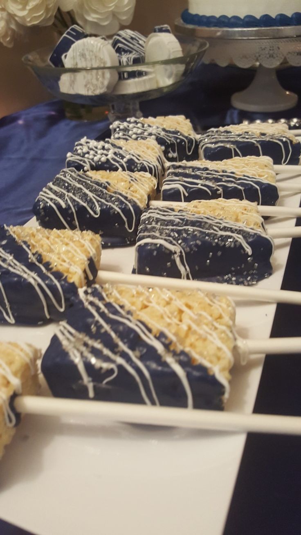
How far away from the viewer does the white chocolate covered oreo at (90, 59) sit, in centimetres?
63.6cm
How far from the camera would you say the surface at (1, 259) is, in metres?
0.450m
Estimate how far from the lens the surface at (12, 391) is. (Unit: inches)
14.7in
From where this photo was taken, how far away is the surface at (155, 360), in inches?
15.0in
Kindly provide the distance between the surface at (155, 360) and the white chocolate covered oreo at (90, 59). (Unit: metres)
0.372m
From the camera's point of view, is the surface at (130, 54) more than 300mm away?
Yes
